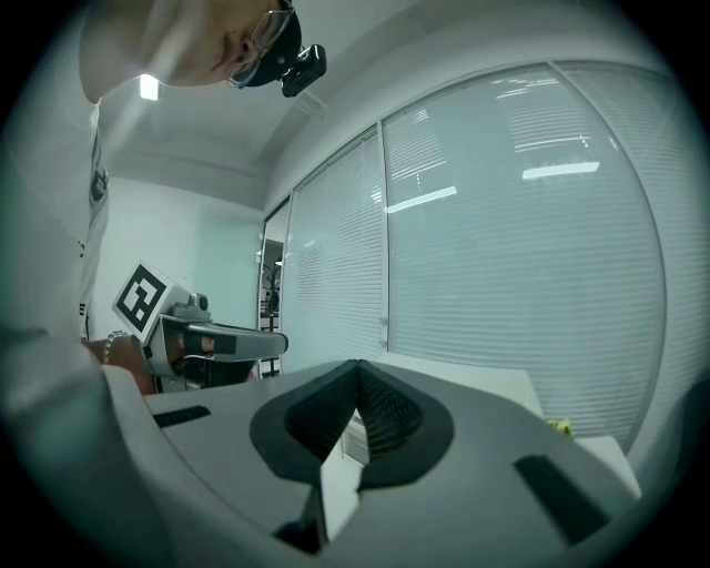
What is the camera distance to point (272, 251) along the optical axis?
217.0cm

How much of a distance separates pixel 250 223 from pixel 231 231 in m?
0.279

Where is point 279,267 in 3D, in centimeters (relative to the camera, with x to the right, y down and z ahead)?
(-107.1, -20.3, 218.9)

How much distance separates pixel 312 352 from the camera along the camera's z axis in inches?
40.46

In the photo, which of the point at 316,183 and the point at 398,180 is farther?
the point at 316,183

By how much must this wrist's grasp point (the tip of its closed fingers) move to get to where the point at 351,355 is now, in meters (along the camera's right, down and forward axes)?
(-0.020, 0.316, 0.698)

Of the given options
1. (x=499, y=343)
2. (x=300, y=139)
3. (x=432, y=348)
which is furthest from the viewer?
(x=300, y=139)

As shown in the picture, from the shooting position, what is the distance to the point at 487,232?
17.76 inches

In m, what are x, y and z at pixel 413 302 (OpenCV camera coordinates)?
(0.218, 0.076, 0.622)

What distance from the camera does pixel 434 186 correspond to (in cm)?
58.5

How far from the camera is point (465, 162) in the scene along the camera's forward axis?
0.493m

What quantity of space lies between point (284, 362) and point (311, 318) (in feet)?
1.958

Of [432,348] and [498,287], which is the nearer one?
[498,287]

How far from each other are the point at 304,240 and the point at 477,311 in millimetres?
1170

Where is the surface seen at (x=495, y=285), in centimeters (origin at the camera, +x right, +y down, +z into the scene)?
(42.7, 0.9, 42.9)

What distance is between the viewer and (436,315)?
0.554 metres

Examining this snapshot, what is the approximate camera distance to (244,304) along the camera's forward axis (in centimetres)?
187.9

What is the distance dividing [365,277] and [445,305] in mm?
384

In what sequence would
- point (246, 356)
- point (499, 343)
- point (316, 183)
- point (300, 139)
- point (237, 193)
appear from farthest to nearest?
point (237, 193)
point (300, 139)
point (316, 183)
point (499, 343)
point (246, 356)

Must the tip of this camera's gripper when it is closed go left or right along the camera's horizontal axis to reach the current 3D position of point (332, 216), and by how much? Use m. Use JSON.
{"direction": "left", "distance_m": 0.148}

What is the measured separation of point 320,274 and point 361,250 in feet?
1.144

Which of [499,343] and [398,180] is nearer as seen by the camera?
[499,343]

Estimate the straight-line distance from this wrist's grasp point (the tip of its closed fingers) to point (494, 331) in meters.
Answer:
0.538

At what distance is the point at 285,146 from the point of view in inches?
76.97

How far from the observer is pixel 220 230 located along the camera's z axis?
67.13 inches

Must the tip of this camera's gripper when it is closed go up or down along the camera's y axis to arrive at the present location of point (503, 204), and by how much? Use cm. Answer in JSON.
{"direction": "up", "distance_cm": 30.7}

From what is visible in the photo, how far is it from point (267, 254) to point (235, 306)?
31.81 inches
